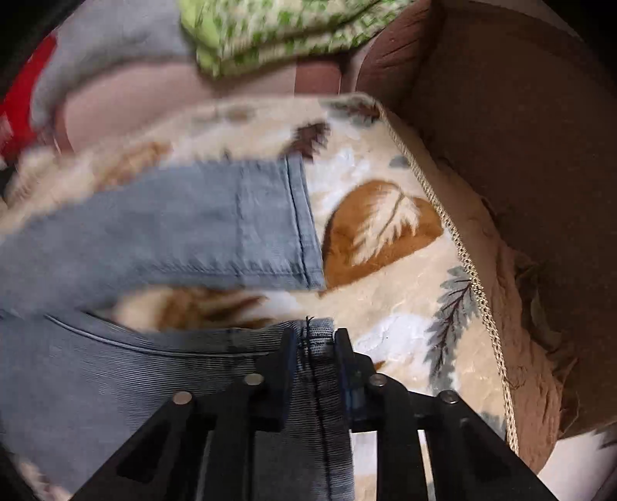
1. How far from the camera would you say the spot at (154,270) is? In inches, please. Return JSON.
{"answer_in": 6.5}
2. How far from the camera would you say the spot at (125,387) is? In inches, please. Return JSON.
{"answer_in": 4.6}
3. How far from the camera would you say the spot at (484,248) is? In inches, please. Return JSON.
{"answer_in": 8.8}
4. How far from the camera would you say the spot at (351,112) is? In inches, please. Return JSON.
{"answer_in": 14.2}
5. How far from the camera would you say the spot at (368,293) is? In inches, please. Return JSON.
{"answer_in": 7.3}
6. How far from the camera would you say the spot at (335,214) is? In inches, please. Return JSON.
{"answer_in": 8.9}
